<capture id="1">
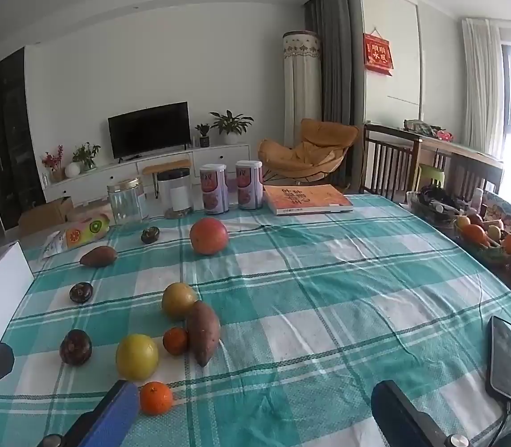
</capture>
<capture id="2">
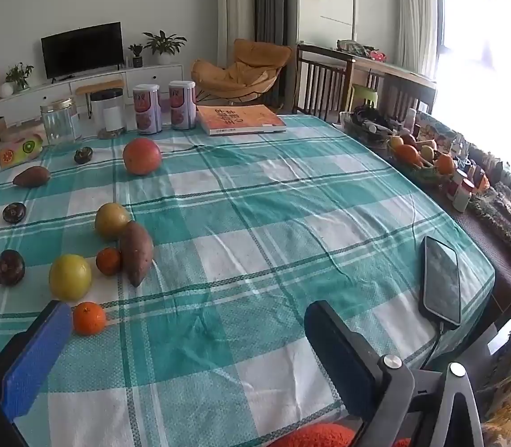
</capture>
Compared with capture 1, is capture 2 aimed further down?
yes
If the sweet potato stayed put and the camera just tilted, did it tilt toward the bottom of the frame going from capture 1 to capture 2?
yes
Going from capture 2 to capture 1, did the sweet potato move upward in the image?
no
